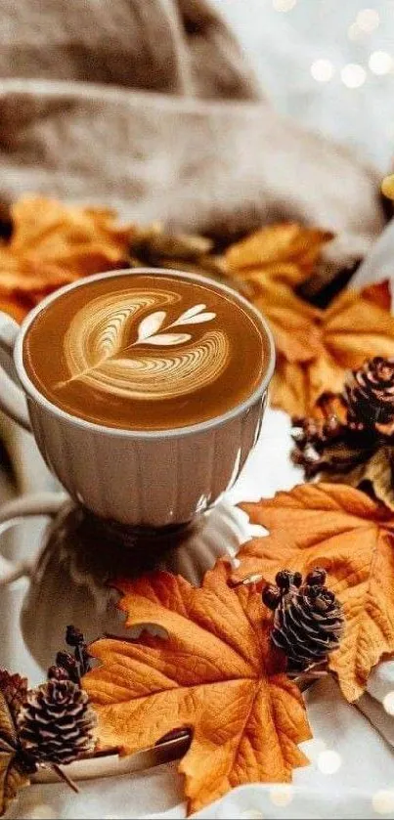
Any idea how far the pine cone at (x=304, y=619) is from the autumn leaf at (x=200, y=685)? Approx. 1.7 in.
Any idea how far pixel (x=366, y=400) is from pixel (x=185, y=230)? Approx. 7.4 in.
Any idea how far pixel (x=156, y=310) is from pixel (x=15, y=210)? Approx. 7.7 in.
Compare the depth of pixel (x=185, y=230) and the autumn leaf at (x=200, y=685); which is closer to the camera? The autumn leaf at (x=200, y=685).
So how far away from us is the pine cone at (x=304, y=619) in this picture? Approx. 18.2 in.
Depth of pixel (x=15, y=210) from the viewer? Approx. 26.5 in.
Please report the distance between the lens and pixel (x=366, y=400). Approx. 21.1 in.
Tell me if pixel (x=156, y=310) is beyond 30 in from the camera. No.
